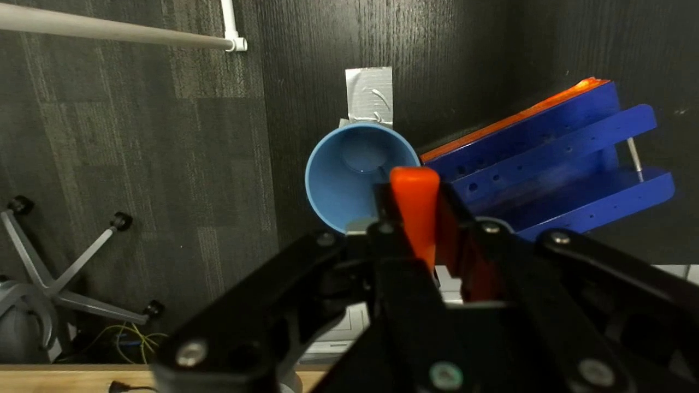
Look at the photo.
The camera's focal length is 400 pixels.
estimated depth of the surface at x=164, y=161: 1.30 metres
estimated depth of the surface at x=419, y=375: 0.07 metres
estimated depth of the surface at x=49, y=197: 1.38 metres
estimated depth of the surface at x=205, y=168: 1.29 metres
